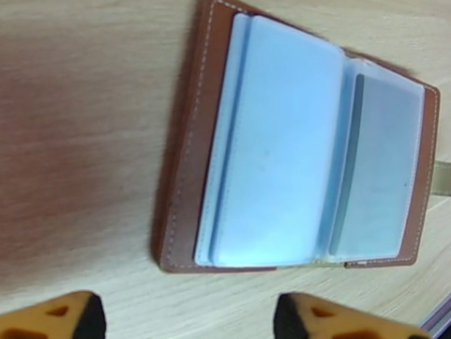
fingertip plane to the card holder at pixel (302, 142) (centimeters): 7.2
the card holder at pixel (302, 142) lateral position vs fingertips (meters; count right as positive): 0.045
